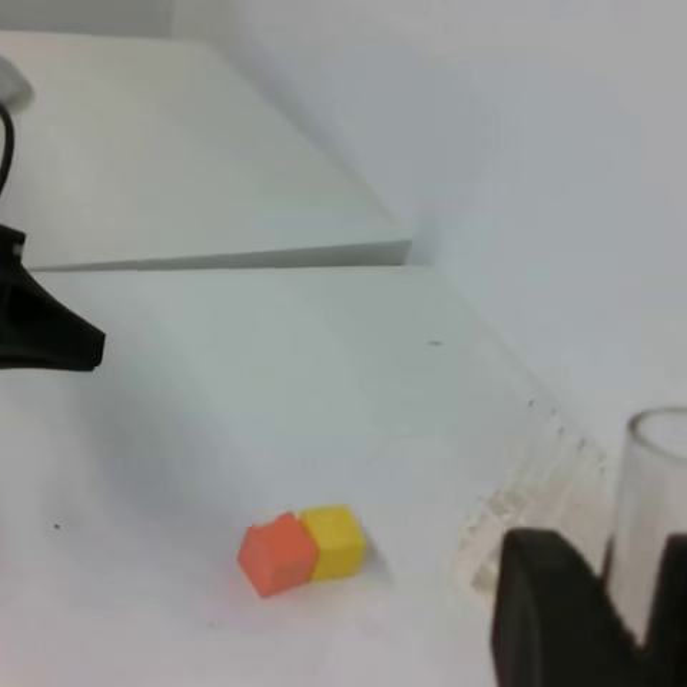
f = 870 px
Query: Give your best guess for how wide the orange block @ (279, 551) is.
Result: roughly 5.1cm
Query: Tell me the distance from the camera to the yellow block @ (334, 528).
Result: roughly 59.5cm
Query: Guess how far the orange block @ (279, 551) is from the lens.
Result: roughly 56.7cm
